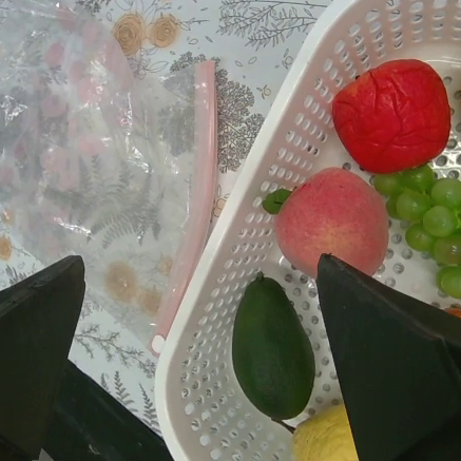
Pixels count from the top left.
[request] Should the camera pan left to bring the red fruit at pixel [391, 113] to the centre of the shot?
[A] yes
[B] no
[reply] B
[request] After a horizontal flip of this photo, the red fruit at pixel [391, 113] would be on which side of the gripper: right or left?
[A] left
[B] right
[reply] A
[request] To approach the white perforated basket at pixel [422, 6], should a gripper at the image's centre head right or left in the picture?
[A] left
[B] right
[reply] B
